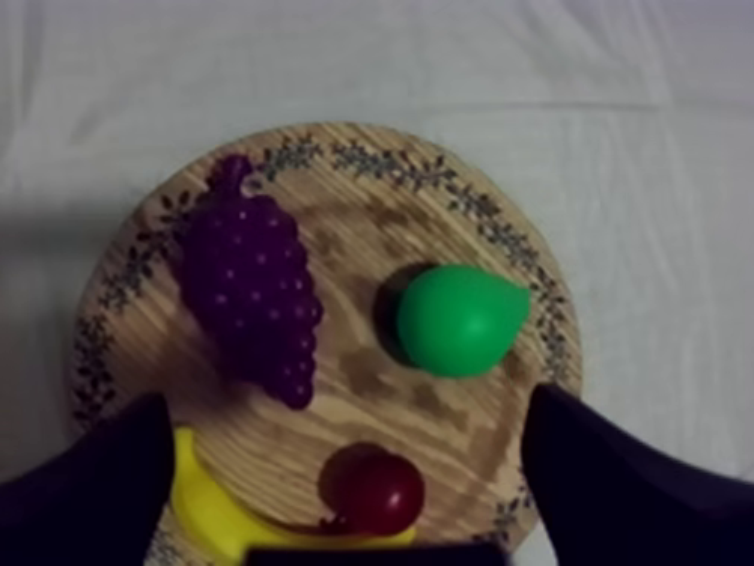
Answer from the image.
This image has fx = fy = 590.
Between the round wooden board and the small red fruit, which is at greater depth?

round wooden board

Set the gripper width for the green pear: how wide is it, in inches? Just the number.

3

depth of the green pear
I need it in inches. Just the number.

12

